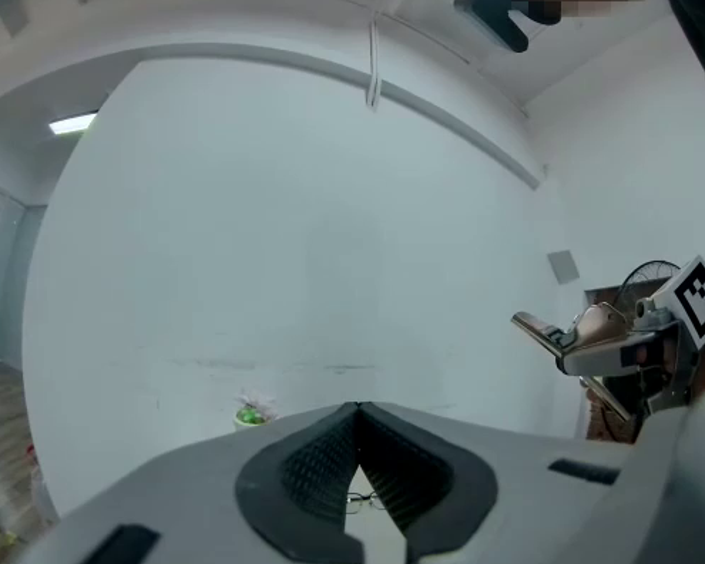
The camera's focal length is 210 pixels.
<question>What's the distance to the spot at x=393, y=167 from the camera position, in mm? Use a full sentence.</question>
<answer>Relative to the camera, the spot at x=393, y=167 sits at a depth of 713 mm.</answer>
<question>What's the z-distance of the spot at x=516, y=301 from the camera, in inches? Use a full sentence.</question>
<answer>The spot at x=516, y=301 sits 33.0 in from the camera.</answer>
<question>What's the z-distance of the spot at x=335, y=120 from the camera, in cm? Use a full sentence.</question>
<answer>From where the picture was taken, the spot at x=335, y=120 is about 67.1 cm away.</answer>
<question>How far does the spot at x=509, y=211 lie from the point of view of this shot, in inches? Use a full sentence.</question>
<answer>The spot at x=509, y=211 lies at roughly 37.5 in from the camera.</answer>
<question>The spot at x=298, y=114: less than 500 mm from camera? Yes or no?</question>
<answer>no</answer>
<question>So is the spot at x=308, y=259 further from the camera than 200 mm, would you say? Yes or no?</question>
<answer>yes</answer>
